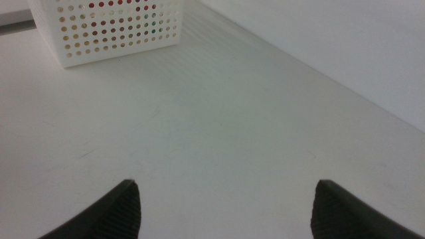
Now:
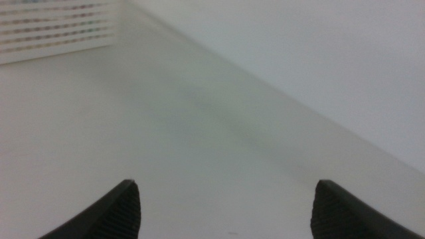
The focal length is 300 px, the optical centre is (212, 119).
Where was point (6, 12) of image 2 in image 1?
[79, 16]
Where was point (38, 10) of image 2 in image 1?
[108, 13]
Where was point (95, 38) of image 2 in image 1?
[159, 39]
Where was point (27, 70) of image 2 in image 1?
[97, 71]
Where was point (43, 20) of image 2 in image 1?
[112, 22]
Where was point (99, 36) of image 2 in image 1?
[163, 36]
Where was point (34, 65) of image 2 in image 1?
[104, 66]
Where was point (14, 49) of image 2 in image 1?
[86, 51]
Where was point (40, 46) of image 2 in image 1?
[109, 48]
